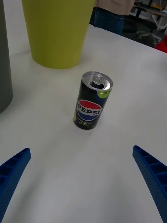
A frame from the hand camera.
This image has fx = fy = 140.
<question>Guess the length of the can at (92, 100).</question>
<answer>0.112 metres</answer>
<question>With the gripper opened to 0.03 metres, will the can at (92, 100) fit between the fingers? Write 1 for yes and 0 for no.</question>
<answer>0</answer>
